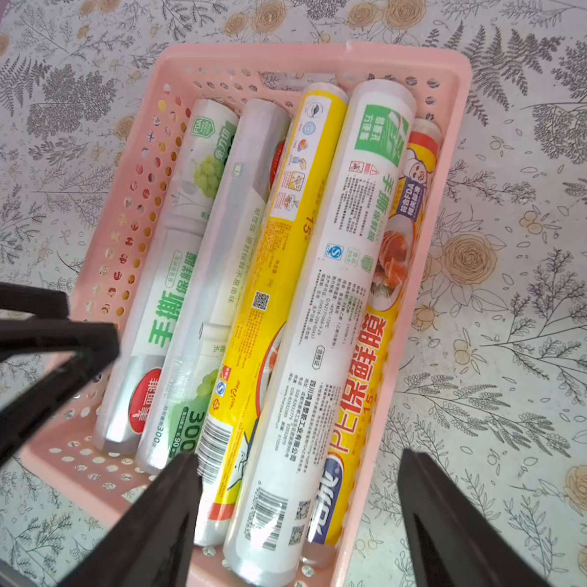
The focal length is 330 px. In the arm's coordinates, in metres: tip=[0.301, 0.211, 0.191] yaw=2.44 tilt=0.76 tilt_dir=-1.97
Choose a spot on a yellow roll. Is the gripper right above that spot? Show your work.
Yellow roll: at (367, 385)
Going straight down, the gripper lands at: (355, 420)
Gap right in the image ≈ 0.009 m
Gap up in the image ≈ 0.022 m
Image right, in the arm's axes = (cos(yaw), sin(yaw)) = (cos(2.44), sin(2.44)) = (-0.764, 0.645)
Image up, in the arm's axes = (-sin(yaw), cos(yaw)) = (-0.645, -0.764)
Move = gap right × image right + gap up × image up = 0.009 × (-0.764, 0.645) + 0.022 × (-0.645, -0.764) = (-0.021, -0.011) m
Goal = tip + move = (0.301, 0.211) + (-0.021, -0.011) = (0.280, 0.200) m
Distance to move = √((-0.021)² + (-0.011)²) = 0.024 m
Lined up (within 0.02 m)? 0.024 ≥ 0.02, so no
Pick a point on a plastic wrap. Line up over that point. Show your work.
Plastic wrap: at (320, 304)
Going straight down, the gripper lands at: (355, 420)
Gap right in the image ≈ -0.016 m
Gap up in the image ≈ 0.070 m
Image right, in the arm's axes = (cos(yaw), sin(yaw)) = (cos(2.44), sin(2.44)) = (-0.764, 0.645)
Image up, in the arm's axes = (-sin(yaw), cos(yaw)) = (-0.645, -0.764)
Move = gap right × image right + gap up × image up = -0.016 × (-0.764, 0.645) + 0.070 × (-0.645, -0.764) = (-0.033, -0.064) m
Goal = tip + move = (0.301, 0.211) + (-0.033, -0.064) = (0.268, 0.147) m
Distance to move = √((-0.033)² + (-0.064)²) = 0.072 m
Already lined up (within 0.02 m)? 0.072 ≥ 0.02, so no
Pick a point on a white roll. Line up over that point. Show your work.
White roll: at (163, 315)
Going straight down, the gripper lands at: (355, 420)
Gap right in the image ≈ -0.167 m
Gap up in the image ≈ 0.077 m
Image right, in the arm's axes = (cos(yaw), sin(yaw)) = (cos(2.44), sin(2.44)) = (-0.764, 0.645)
Image up, in the arm's axes = (-sin(yaw), cos(yaw)) = (-0.645, -0.764)
Move = gap right × image right + gap up × image up = -0.167 × (-0.764, 0.645) + 0.077 × (-0.645, -0.764) = (0.078, -0.167) m
Goal = tip + move = (0.301, 0.211) + (0.078, -0.167) = (0.379, 0.044) m
Distance to move = √(0.078² + (-0.167)²) = 0.184 m
Already lined up (within 0.02 m)? 0.184 ≥ 0.02, so no
